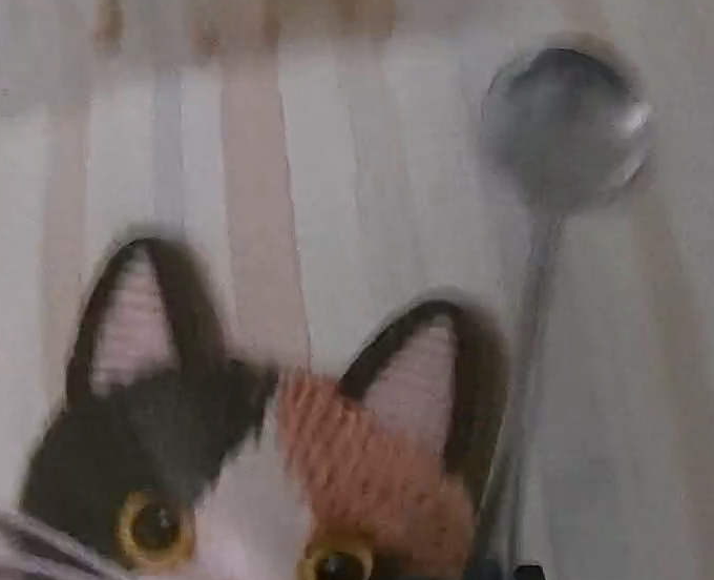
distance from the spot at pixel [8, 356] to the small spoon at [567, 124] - 6.3 in
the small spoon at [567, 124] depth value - 6.9 in
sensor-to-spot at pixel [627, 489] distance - 5.7 in
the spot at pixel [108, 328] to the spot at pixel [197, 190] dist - 1.6 in
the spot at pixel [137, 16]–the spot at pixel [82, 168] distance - 2.1 in
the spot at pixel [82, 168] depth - 6.2 in
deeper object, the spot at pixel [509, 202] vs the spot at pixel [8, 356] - the spot at pixel [509, 202]
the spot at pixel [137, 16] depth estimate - 6.9 in
